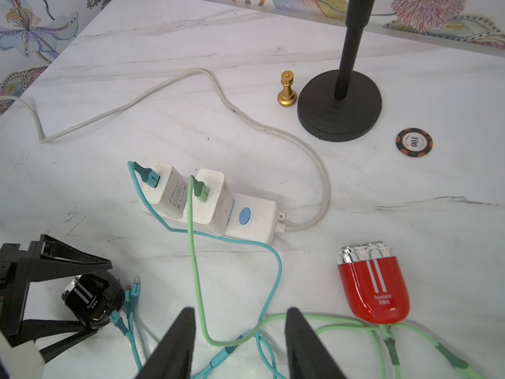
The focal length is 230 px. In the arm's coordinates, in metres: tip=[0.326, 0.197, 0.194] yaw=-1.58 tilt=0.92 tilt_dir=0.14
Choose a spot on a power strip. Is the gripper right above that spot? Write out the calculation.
Power strip: pixel (252, 218)
Where the gripper would land: (272, 316)
Error right in the picture ≈ -0.016 m
Error up in the picture ≈ 0.098 m
Picture right, in the arm's axes = (cos(yaw), sin(yaw)) = (cos(-1.58), sin(-1.58)) = (-0.009, -1.000)
Picture up, in the arm's axes = (-sin(yaw), cos(yaw)) = (1.000, -0.009)
Move = error right * picture right + error up * picture up = -0.016 * (-0.009, -1.000) + 0.098 * (1.000, -0.009) = (0.098, 0.015) m
New position = tip + move = (0.326, 0.197) + (0.098, 0.015) = (0.424, 0.212) m
Distance to move = sqrt(0.098^2 + 0.015^2) = 0.099 m
Lined up (within 0.02 m)? 0.099 >= 0.02, so no
